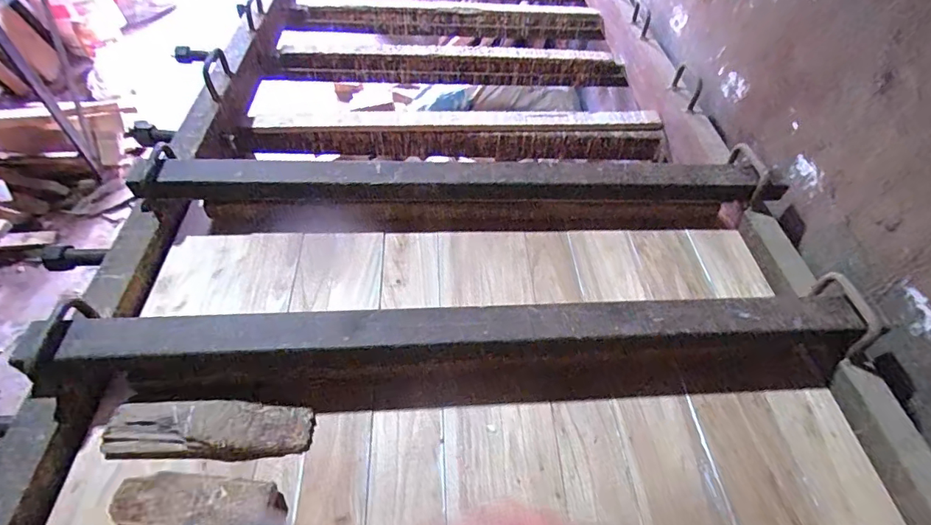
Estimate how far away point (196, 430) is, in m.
0.57
